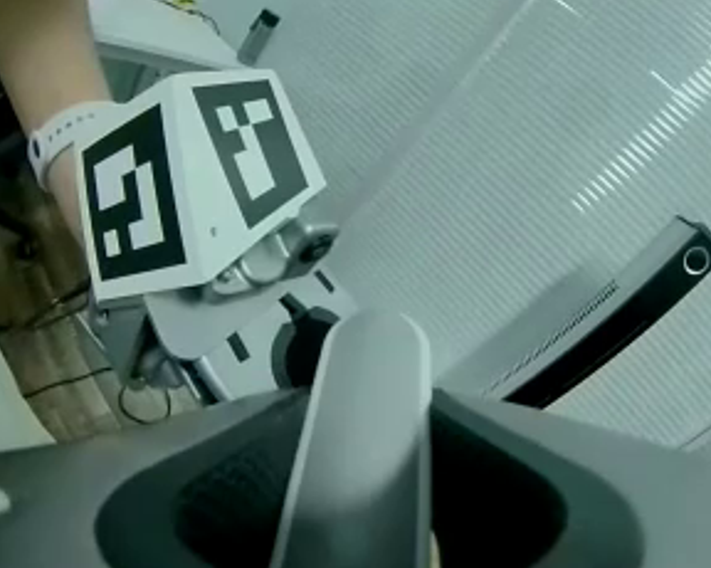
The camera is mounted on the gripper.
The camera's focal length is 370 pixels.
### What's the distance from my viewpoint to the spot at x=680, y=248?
roughly 48.6cm

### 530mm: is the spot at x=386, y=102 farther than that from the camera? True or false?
true

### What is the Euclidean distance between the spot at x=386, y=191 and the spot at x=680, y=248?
roughly 71.6cm

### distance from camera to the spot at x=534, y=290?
roughly 91.3cm

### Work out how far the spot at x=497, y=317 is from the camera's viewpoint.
roughly 97.8cm

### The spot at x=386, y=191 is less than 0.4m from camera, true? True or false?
false

